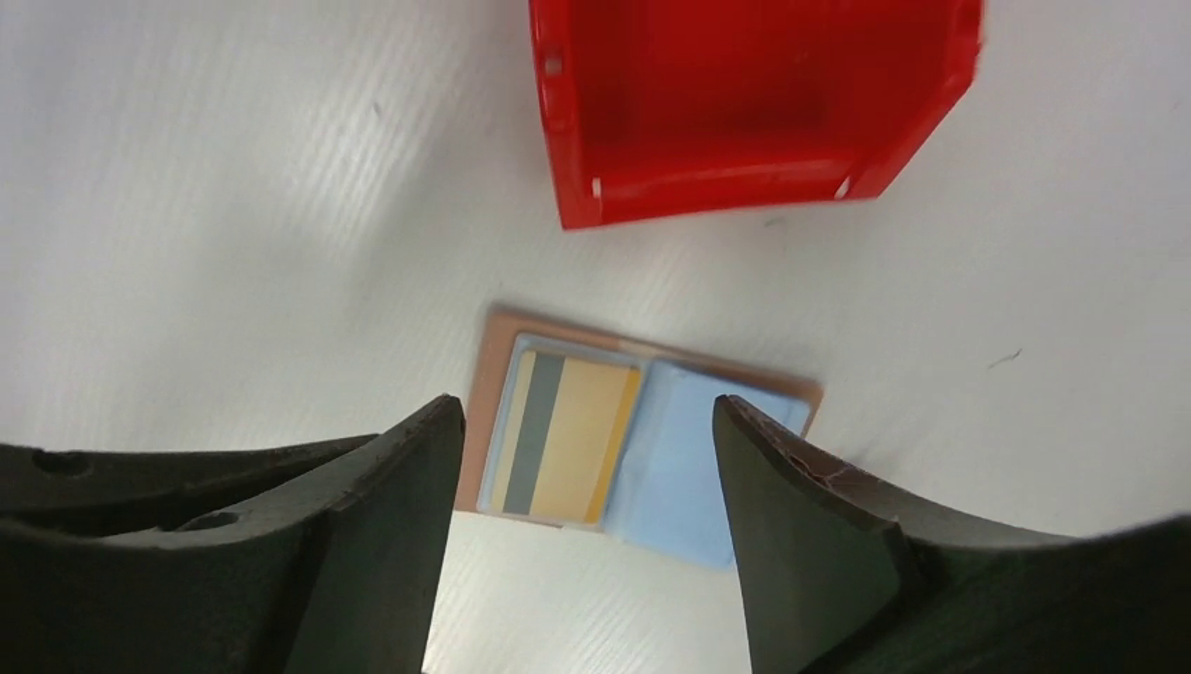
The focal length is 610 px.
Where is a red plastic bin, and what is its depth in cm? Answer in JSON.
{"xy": [725, 104], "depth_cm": 23.5}
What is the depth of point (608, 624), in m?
0.34
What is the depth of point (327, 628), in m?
0.07
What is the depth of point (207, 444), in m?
0.28
